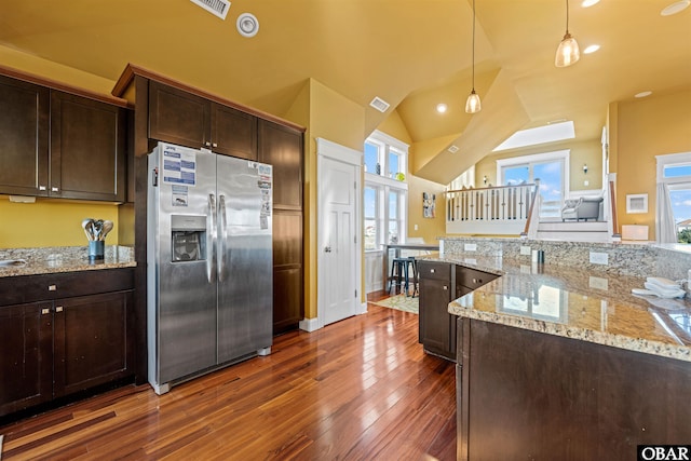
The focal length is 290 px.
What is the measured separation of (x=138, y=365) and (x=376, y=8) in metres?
3.96

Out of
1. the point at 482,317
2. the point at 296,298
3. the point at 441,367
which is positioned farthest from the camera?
the point at 296,298

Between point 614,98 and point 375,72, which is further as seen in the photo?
point 614,98

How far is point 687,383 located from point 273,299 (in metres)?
3.03

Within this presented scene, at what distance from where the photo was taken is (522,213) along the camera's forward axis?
23.7ft

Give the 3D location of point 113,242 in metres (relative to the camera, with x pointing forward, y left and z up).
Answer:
(2.75, 2.16, -0.11)

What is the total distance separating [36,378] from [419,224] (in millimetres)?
6593

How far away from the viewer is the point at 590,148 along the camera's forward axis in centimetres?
845

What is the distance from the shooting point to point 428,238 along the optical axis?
7.53 metres

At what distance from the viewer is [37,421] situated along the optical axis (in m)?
1.89

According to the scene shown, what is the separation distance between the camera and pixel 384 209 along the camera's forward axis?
6203 mm

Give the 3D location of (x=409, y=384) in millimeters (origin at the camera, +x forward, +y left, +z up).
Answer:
(2354, -513, -1232)

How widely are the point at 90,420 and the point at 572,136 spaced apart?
1103 cm

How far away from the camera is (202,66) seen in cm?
303

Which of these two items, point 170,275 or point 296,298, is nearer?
point 170,275

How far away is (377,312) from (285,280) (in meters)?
1.63

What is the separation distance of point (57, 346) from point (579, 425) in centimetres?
293

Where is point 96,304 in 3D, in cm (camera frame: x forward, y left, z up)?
(217, 183, -55)

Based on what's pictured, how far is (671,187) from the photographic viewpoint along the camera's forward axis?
17.3 feet

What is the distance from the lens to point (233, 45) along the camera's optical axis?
2971 mm

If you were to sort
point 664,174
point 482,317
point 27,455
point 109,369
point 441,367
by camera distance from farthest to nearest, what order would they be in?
point 664,174 → point 441,367 → point 109,369 → point 27,455 → point 482,317

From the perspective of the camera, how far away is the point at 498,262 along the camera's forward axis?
8.54 ft

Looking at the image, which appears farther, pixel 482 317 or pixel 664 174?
pixel 664 174
